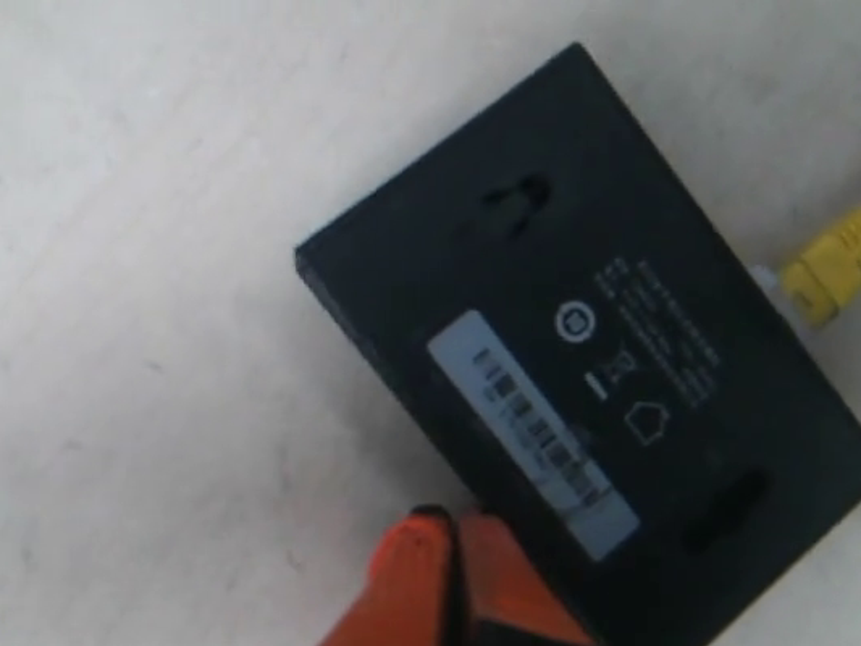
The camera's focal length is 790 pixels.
How long is a straight line from the fingertips to the black network box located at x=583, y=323? 4.1 cm
